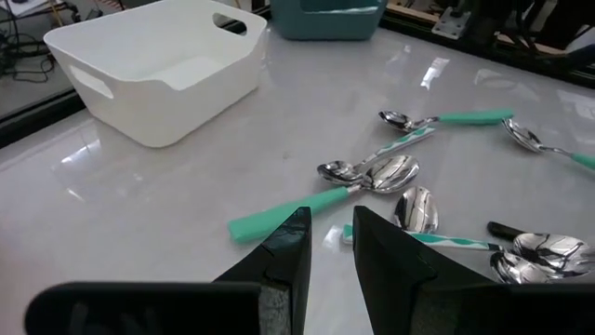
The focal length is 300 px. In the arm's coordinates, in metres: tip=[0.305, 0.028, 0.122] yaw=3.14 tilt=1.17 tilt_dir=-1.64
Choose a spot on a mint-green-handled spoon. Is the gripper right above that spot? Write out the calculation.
Mint-green-handled spoon: pixel (391, 173)
Where the gripper would land: below the image
Error right in the image ≈ 0.093 m
Error up in the image ≈ 0.143 m
Image right, in the arm's axes = (cos(yaw), sin(yaw)) = (cos(3.14), sin(3.14)) = (-1.000, 0.002)
Image up, in the arm's axes = (-sin(yaw), cos(yaw)) = (-0.002, -1.000)
Move = error right × image right + error up × image up = 0.093 × (-1.000, 0.002) + 0.143 × (-0.002, -1.000) = (-0.093, -0.143) m
New position = tip + move = (0.305, 0.028) + (-0.093, -0.143) = (0.212, -0.115) m
Length of the move = √((-0.093)² + (-0.143)²) = 0.171 m
Lined up (within 0.02 m)? 0.171 ≥ 0.02, so no
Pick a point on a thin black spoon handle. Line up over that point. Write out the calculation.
Thin black spoon handle: pixel (500, 231)
Where the gripper would land: below the image
Error right in the image ≈ 0.189 m
Error up in the image ≈ 0.093 m
Image right, in the arm's axes = (cos(yaw), sin(yaw)) = (cos(3.14), sin(3.14)) = (-1.000, 0.002)
Image up, in the arm's axes = (-sin(yaw), cos(yaw)) = (-0.002, -1.000)
Move = error right × image right + error up × image up = 0.189 × (-1.000, 0.002) + 0.093 × (-0.002, -1.000) = (-0.189, -0.093) m
New position = tip + move = (0.305, 0.028) + (-0.189, -0.093) = (0.116, -0.065) m
Length of the move = √((-0.189)² + (-0.093)²) = 0.211 m
Lined up before moving (within 0.02 m)? 0.211 ≥ 0.02, so no
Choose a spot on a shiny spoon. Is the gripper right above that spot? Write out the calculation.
Shiny spoon: pixel (522, 134)
Where the gripper would land: below the image
Error right in the image ≈ 0.271 m
Error up in the image ≈ 0.224 m
Image right, in the arm's axes = (cos(yaw), sin(yaw)) = (cos(3.14), sin(3.14)) = (-1.000, 0.002)
Image up, in the arm's axes = (-sin(yaw), cos(yaw)) = (-0.002, -1.000)
Move = error right × image right + error up × image up = 0.271 × (-1.000, 0.002) + 0.224 × (-0.002, -1.000) = (-0.271, -0.223) m
New position = tip + move = (0.305, 0.028) + (-0.271, -0.223) = (0.034, -0.195) m
Length of the move = √((-0.271)² + (-0.223)²) = 0.351 m
Lined up (within 0.02 m)? 0.351 ≥ 0.02, so no
